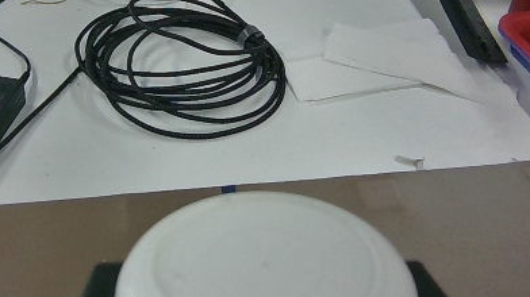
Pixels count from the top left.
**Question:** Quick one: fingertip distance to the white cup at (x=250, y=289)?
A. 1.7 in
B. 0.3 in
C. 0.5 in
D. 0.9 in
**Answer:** A

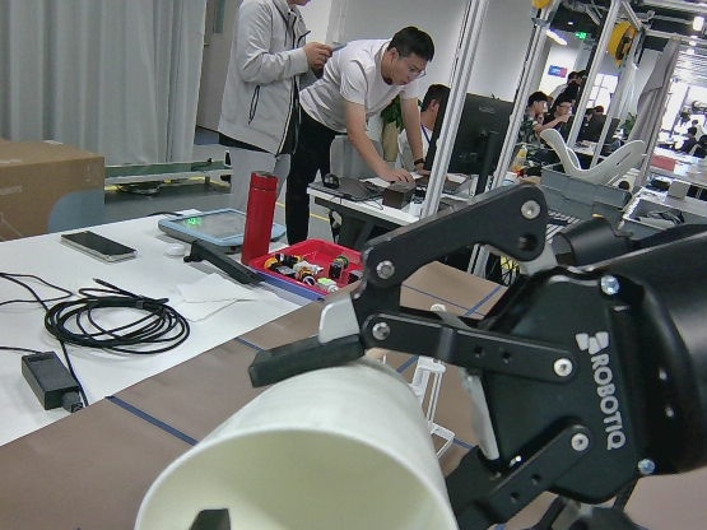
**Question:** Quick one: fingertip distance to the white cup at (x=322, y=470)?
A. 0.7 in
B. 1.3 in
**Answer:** B

